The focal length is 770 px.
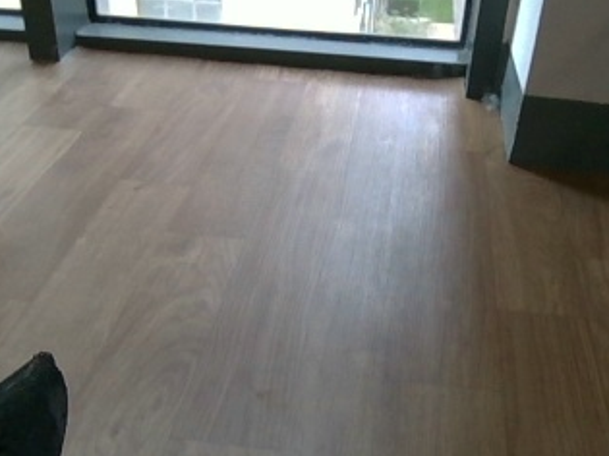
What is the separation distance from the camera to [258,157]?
1.20 metres

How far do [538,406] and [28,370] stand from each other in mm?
724

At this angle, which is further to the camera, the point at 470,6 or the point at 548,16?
the point at 470,6

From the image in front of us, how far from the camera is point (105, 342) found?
0.82 metres

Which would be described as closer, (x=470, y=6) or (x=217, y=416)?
(x=217, y=416)

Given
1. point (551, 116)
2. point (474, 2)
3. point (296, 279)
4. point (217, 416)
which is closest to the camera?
point (217, 416)

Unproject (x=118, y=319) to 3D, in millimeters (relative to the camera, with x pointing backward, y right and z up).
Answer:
(-853, -205, -101)

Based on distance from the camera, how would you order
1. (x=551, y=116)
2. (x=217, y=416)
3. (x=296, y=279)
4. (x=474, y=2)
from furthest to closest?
1. (x=474, y=2)
2. (x=551, y=116)
3. (x=296, y=279)
4. (x=217, y=416)

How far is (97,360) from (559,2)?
78.8 cm

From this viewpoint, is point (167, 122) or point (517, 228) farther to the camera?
point (167, 122)

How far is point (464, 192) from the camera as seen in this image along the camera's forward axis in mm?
1117

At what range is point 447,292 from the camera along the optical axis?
0.90 m

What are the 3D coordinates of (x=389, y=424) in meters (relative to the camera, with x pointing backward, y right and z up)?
(-0.732, 0.080, -0.185)

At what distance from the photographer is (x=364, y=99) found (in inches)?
55.63

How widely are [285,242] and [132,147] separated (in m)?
0.38

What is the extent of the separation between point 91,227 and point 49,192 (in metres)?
0.13

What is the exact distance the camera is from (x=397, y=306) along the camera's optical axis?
880 millimetres

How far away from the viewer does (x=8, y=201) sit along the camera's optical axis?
1072mm

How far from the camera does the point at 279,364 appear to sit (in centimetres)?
79.8

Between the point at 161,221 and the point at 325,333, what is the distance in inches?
12.32

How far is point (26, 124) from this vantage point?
129.5cm

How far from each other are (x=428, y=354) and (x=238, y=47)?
0.98 metres

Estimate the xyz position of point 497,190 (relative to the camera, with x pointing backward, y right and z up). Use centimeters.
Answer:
(-112.4, 28.1, 5.5)
